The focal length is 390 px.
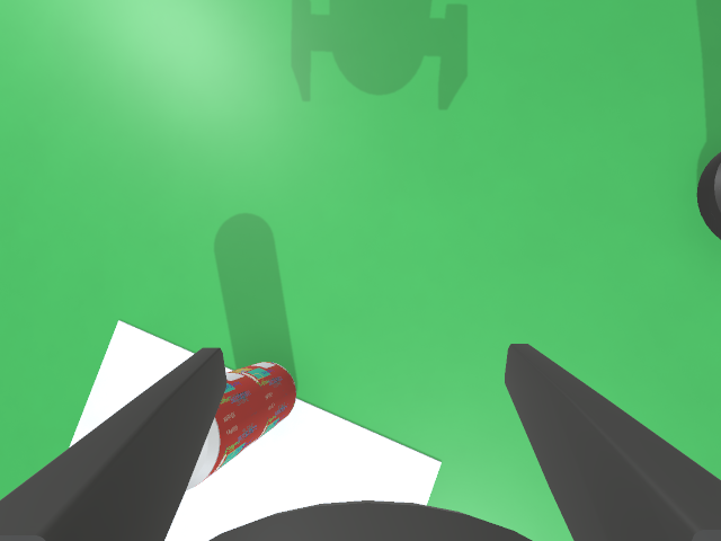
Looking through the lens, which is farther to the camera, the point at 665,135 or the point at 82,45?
the point at 82,45

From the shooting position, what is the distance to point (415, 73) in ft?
1.146

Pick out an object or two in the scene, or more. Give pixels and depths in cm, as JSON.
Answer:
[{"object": "can", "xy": [245, 414], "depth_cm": 24.1}]

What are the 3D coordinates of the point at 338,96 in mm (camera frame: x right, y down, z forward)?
(-20, -160, 359)

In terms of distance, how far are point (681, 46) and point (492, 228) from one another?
0.678ft

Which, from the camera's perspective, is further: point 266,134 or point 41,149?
point 41,149

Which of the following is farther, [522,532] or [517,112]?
[517,112]

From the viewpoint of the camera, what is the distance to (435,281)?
32.8 cm

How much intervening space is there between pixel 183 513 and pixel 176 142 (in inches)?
13.39

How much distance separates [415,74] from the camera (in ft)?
1.146

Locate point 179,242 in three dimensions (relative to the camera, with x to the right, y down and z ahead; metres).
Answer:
(-0.171, -0.026, 0.371)

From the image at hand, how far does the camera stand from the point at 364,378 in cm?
33.0

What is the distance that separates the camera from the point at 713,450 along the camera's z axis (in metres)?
0.283

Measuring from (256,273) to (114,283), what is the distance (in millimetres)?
145

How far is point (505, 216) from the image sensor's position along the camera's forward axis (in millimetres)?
324

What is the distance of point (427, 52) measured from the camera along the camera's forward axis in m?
0.349

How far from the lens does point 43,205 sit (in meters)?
0.401

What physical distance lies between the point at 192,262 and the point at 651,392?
395mm
